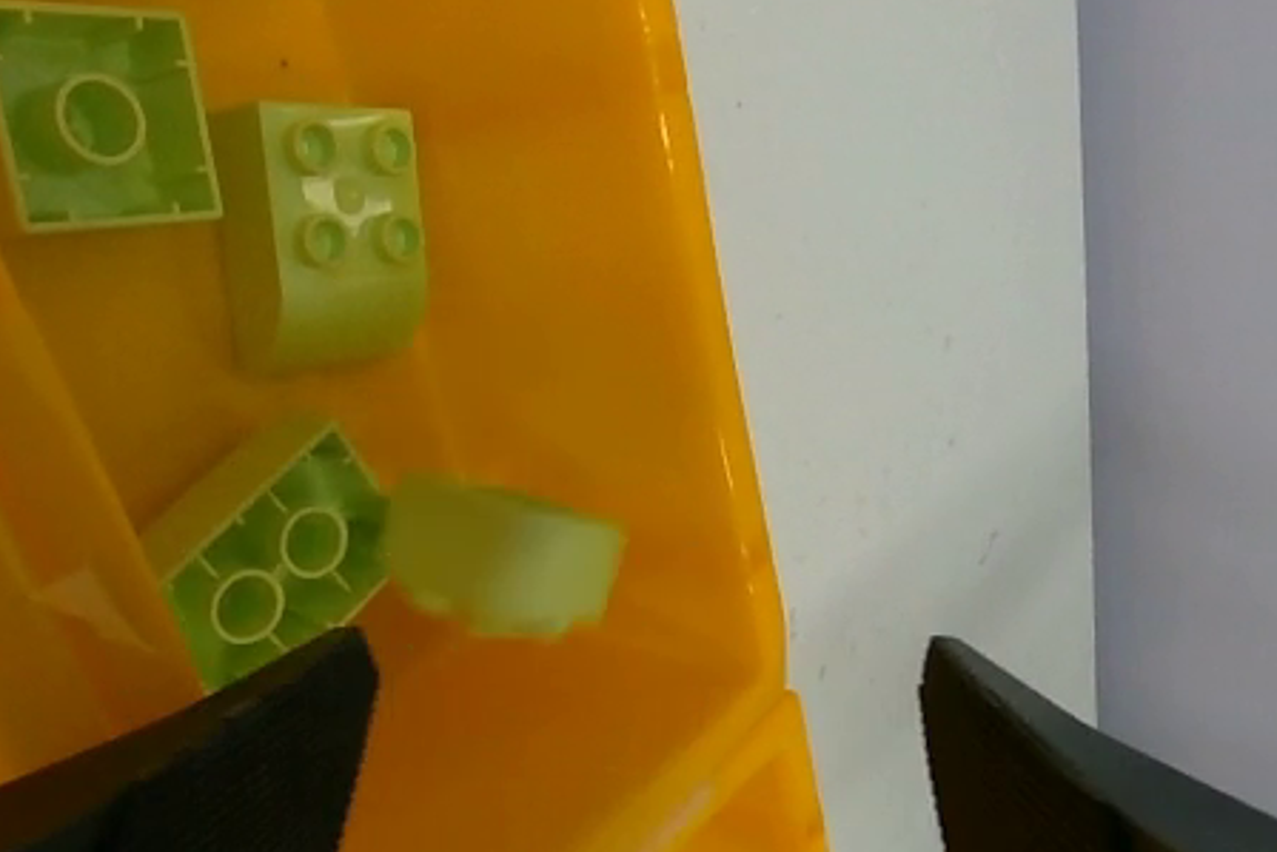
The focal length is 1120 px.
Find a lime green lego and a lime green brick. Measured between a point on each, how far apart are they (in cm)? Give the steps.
Lime green lego: pixel (323, 186), depth ≈ 19.5 cm
Lime green brick: pixel (500, 562), depth ≈ 19.1 cm
Difference in the image plane ≈ 7.3 cm
Depth difference = 19.5 − 19.1 = 0.4 cm
Total distance = √(difference in the image plane² + depth difference²) = √(7.3² + 0.4²) = 7.3 cm
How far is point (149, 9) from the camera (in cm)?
17.9
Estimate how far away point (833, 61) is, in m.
0.344
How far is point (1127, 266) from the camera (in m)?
0.551
